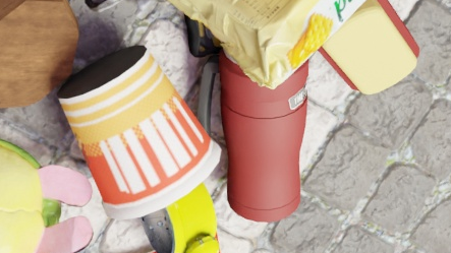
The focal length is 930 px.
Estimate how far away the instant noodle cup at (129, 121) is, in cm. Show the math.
Edge pixels: (102, 57), (174, 202)
Actual size parallel to the image plane ≈ 15.2 cm
Size in the image = √((174 - 102)² + (202 - 57)²) = 162 px
Distance from the camera = focal length × actual size / size in the image = 930 × 15.2 / 162 = 87.3 cm
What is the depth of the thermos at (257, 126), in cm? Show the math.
Edge pixels: (240, 68), (237, 214)
Actual size parallel to the image plane ≈ 14.3 cm
Size in the image = √((240 - 237)² + (214 - 68)²) = 146 px
Distance from the camera = focal length × actual size / size in the image = 930 × 14.3 / 146 = 91.1 cm
